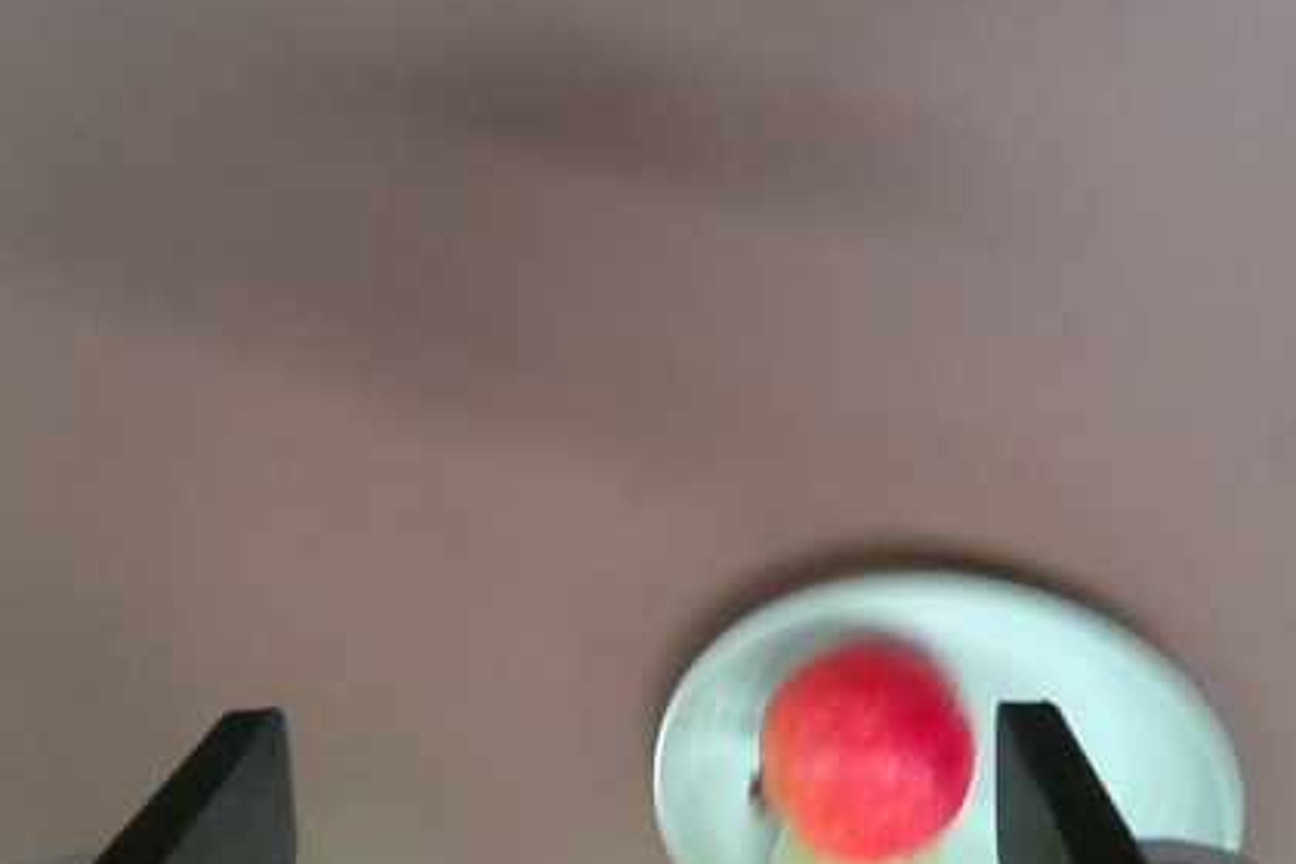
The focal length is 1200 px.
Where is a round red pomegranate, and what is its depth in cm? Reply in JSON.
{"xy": [871, 748], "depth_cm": 42.4}
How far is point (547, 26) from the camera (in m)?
0.393
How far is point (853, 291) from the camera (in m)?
0.412
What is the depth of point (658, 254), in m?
0.420
